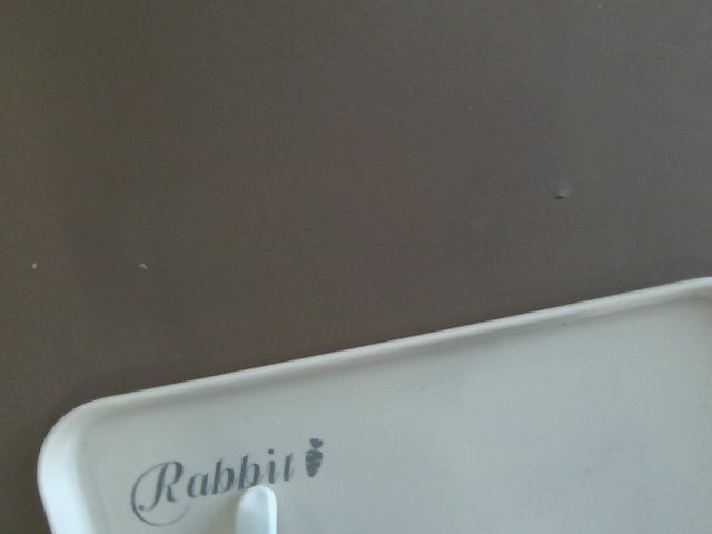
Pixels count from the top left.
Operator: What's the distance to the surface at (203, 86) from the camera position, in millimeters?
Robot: 184 millimeters.
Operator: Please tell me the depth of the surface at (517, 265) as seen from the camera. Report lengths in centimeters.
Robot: 18.5 centimeters.
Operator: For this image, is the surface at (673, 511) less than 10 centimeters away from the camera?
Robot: No.
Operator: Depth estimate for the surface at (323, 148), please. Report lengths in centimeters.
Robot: 18.4 centimeters.
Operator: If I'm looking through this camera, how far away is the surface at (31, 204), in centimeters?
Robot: 19.1 centimeters.
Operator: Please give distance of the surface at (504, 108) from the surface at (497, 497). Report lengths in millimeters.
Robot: 141 millimeters.
